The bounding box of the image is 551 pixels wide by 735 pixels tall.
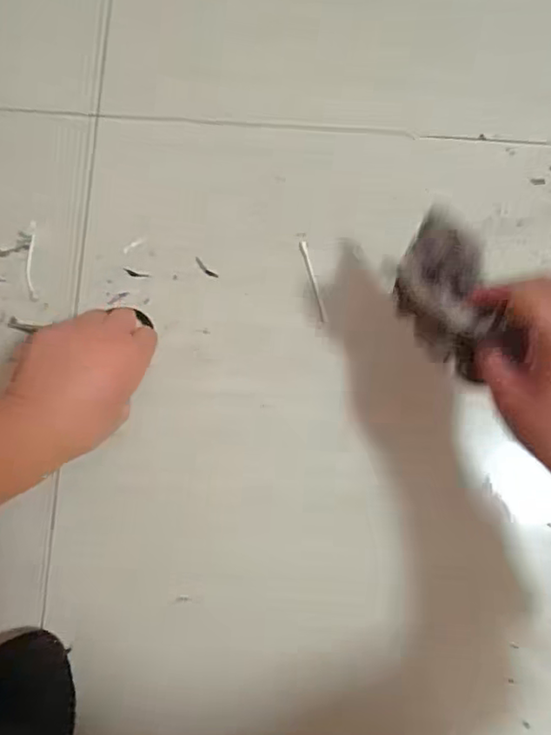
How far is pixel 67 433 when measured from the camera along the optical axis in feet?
1.177

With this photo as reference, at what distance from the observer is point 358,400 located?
506mm

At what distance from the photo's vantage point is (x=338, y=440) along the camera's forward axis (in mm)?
508

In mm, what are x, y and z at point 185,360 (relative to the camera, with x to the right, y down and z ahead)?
(-76, -7, 490)

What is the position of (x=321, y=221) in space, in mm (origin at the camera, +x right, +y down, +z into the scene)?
(40, -126, 502)

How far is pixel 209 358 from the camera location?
49.4 cm

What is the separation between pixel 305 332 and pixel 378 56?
0.333 m

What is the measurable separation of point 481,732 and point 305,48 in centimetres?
67.6

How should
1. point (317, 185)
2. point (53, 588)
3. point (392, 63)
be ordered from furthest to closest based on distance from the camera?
point (392, 63), point (317, 185), point (53, 588)

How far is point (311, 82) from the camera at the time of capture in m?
0.641

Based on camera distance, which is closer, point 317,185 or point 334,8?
point 317,185

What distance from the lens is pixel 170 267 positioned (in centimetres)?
49.5

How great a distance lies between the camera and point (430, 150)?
0.502 m

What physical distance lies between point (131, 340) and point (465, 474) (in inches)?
11.84

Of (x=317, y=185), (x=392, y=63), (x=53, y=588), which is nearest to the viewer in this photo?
(x=53, y=588)

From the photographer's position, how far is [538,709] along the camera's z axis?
1.513ft

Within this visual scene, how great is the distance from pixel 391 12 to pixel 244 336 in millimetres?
382

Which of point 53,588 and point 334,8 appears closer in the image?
point 53,588

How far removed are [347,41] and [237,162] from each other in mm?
228

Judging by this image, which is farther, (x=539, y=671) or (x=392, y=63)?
(x=392, y=63)

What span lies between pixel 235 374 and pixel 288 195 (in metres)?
0.163

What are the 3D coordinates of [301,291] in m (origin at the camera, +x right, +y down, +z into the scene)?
(0.022, -0.065, 0.495)

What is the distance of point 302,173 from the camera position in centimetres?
50.7
